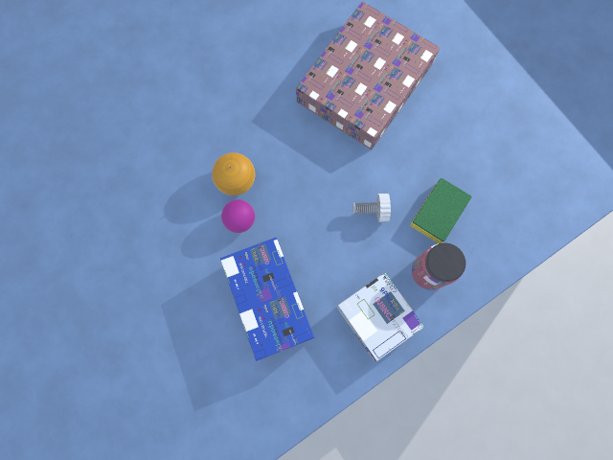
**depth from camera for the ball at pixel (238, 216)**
80.6 cm.

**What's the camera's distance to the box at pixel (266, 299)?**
76.7 cm.

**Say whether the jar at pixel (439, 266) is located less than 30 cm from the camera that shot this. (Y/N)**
N.

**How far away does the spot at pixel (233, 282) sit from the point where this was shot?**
77.3 cm.

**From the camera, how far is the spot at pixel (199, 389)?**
80.1 cm.

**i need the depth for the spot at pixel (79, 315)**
82.8 cm.

